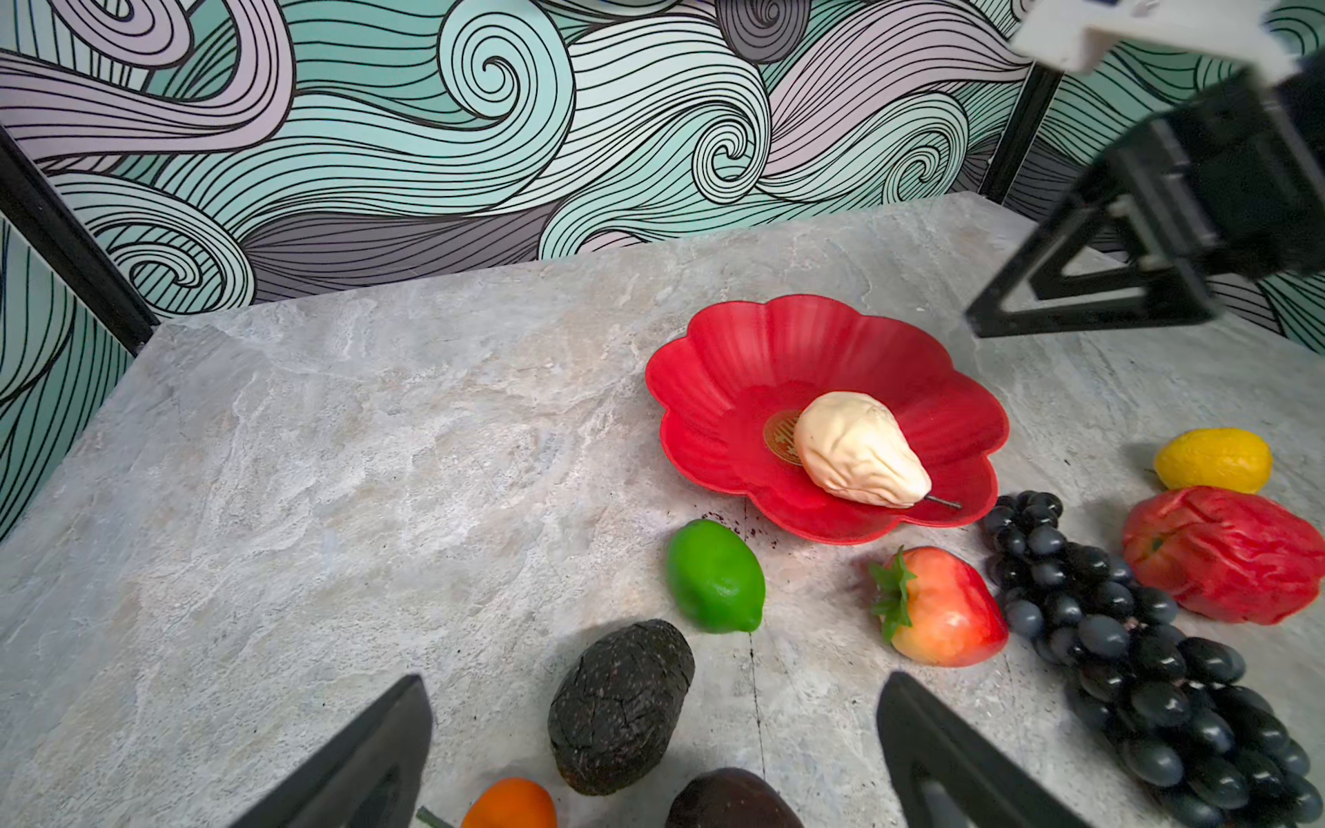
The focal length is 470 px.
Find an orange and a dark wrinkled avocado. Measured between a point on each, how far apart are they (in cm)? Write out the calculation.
Orange: at (513, 803), depth: about 20.0 cm
Dark wrinkled avocado: at (618, 700), depth: about 20.1 cm
Offset across the image: about 6.2 cm
Depth offset = 20.1 - 20.0 = 0.1 cm
Straight-line distance = sqrt(offset across the image^2 + depth offset^2) = sqrt(6.2^2 + 0.1^2) = 6.2 cm
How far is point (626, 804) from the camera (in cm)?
22.2
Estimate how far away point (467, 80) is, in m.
0.50
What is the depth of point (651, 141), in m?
0.59
